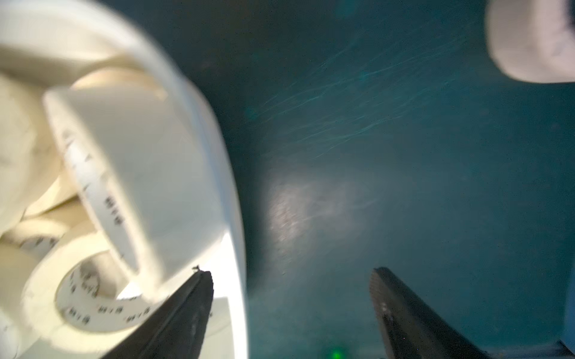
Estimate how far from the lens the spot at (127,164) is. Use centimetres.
Roughly 9.1 cm
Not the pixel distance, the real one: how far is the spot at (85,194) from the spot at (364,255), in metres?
Roughly 0.258 m
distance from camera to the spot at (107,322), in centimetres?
Roughly 18.4 cm
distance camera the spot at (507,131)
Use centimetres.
Roughly 19.3 cm
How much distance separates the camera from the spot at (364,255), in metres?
Roughly 0.234 m
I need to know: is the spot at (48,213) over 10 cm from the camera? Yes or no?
Yes
